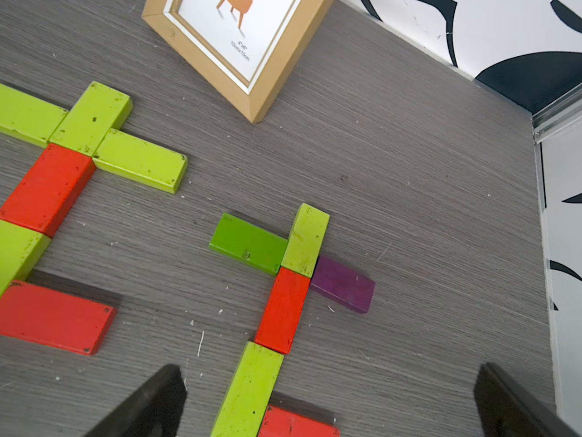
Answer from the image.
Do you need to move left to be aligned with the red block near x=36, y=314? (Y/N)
Y
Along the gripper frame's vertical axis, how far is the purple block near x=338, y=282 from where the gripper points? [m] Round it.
Down: 0.09 meters
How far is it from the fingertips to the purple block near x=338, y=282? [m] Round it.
0.18 meters
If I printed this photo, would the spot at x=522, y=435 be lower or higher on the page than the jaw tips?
Lower
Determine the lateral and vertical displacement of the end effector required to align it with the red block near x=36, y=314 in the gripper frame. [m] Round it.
Left: 0.19 meters, then down: 0.06 meters
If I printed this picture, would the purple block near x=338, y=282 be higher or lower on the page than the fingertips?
Higher
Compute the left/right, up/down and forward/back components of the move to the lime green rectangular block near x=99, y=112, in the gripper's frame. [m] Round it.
Left: 0.19 meters, then up: 0.04 meters, then forward: 0.18 meters
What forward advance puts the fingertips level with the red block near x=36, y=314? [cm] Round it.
8 centimeters
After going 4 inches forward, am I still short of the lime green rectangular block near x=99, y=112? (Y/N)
Y
